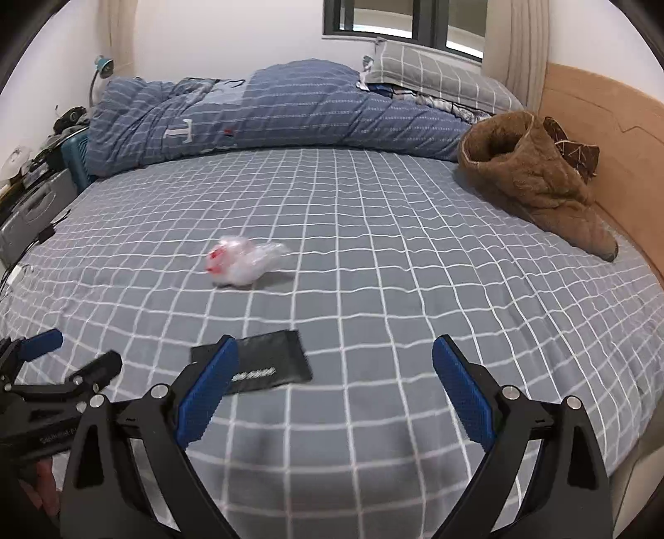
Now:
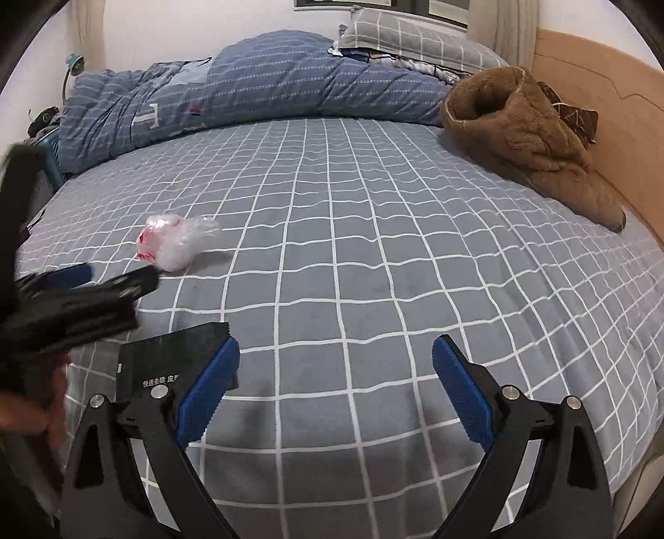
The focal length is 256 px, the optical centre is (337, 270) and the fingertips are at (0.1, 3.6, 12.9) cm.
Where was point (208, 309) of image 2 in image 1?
[278, 319]
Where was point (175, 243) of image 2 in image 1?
[248, 263]
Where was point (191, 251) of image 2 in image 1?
[262, 271]
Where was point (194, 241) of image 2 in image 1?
[267, 263]
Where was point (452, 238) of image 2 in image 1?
[467, 269]
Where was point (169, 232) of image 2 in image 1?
[241, 252]
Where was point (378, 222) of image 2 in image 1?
[410, 255]
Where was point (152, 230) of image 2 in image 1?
[225, 249]
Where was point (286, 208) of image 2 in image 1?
[334, 238]
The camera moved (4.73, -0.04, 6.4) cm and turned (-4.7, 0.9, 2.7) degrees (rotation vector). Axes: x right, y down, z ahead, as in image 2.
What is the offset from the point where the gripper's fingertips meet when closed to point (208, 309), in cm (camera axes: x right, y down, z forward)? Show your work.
Same point in image 1: (278, 319)
Lens distortion: too large to triangulate
Depth ≈ 19.5 cm
Right of the camera ≈ -11.0 cm
Down from the camera ≈ 3.3 cm
Offset = (right, down, depth) - fingertips = (-11.0, 3.3, 19.5) - (0.1, 3.6, 12.9) = (-11.1, -0.3, 6.6) cm
Between the fingers? no
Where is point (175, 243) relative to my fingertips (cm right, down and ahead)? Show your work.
Same point in image 1: (248, 263)
Lens distortion: too large to triangulate
Depth ≈ 20.1 cm
Right of the camera ≈ -15.0 cm
Down from the camera ≈ -2.5 cm
Offset = (right, down, depth) - fingertips = (-15.0, -2.5, 20.1) - (0.1, 3.6, 12.9) = (-15.1, -6.1, 7.2) cm
Between the fingers? no
